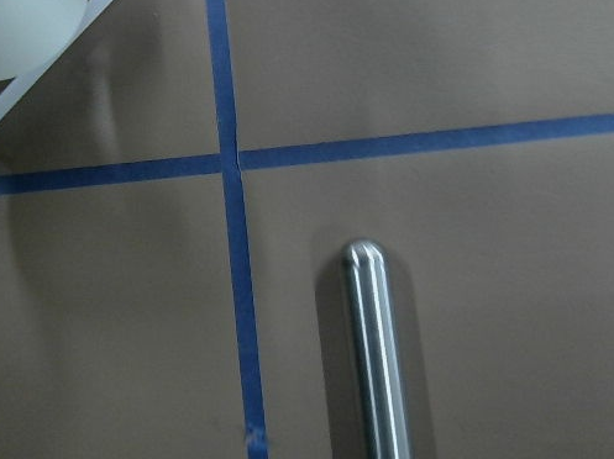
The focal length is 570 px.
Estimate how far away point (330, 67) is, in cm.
28.7
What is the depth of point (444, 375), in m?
0.277
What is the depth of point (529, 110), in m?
0.282
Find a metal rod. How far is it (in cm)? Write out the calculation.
Pixel: (370, 310)
Edges: (356, 352), (395, 347)
Size in pixels = √((395 - 356)² + (352 - 347)²) = 39 px
Real size ≈ 1.8 cm
Distance from the camera = focal length · real size / size in pixels = 570 · 1.8 / 39 = 26.3 cm
